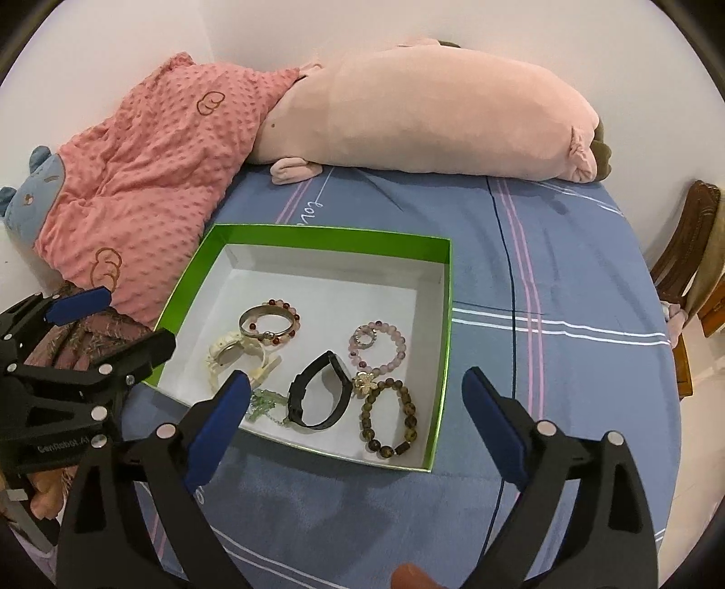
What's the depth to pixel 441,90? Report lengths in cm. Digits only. 31.3
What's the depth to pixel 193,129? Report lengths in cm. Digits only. 33.6
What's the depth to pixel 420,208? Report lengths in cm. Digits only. 38.0
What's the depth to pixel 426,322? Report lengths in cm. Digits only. 28.0
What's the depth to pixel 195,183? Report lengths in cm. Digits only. 36.5
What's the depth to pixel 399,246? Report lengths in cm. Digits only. 27.0
